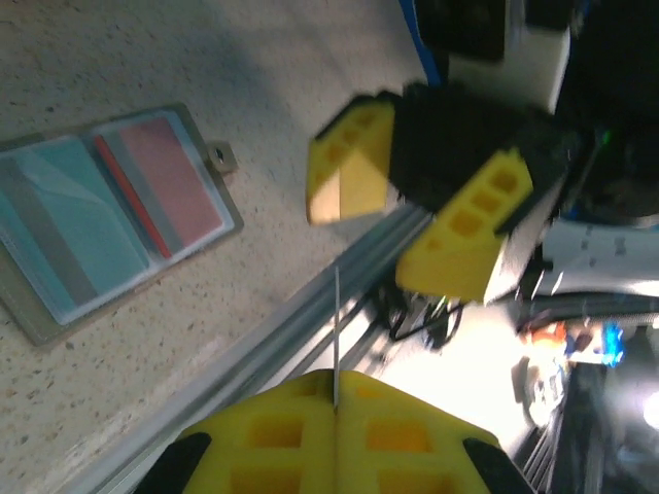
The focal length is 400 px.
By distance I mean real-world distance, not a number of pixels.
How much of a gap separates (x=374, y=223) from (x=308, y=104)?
0.487ft

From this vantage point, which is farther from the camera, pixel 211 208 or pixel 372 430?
pixel 211 208

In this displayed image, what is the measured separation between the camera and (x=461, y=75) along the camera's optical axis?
0.188 metres

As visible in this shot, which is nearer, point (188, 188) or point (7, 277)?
point (7, 277)

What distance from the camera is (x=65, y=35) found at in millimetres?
246

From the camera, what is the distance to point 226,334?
0.295m

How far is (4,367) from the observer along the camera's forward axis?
199mm

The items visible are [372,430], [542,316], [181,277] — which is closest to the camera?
[372,430]

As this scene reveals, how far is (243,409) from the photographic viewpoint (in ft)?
0.233

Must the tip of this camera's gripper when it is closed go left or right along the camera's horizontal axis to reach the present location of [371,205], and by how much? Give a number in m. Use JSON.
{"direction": "right", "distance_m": 0.021}

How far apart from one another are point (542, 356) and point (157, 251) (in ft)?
2.549

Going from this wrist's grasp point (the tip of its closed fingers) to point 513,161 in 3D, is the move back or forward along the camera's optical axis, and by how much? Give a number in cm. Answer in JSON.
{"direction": "forward", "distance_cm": 5.8}

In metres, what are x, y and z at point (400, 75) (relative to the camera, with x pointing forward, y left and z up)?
(0.567, -0.100, 0.242)

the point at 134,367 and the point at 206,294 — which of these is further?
the point at 206,294

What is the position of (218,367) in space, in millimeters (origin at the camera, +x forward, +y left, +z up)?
(287, 79, -87)

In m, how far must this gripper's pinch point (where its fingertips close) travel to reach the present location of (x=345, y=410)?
0.023

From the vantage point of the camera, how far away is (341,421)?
67mm

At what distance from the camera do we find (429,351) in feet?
1.659

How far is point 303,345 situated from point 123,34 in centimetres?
27.2

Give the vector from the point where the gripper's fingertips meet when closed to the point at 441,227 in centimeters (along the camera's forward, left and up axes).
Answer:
(5.2, -3.9, 4.1)

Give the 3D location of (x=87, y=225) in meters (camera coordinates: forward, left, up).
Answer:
(0.229, 0.140, 0.012)

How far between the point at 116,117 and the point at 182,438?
0.848 feet

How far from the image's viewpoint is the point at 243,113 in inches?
13.45

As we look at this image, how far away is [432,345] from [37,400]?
1.381 ft

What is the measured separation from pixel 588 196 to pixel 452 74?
131mm

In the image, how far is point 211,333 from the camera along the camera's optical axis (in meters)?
0.287

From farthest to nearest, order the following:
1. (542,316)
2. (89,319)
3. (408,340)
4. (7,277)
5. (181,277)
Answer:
(542,316), (408,340), (181,277), (89,319), (7,277)
